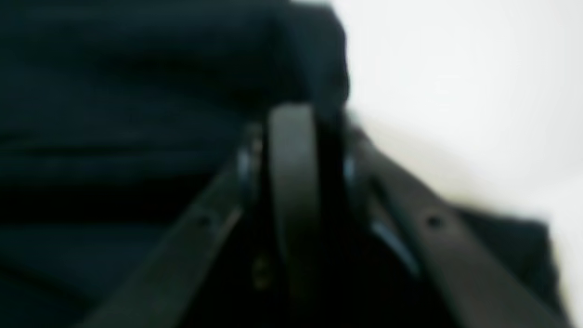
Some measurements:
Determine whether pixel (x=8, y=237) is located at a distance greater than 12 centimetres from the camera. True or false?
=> true
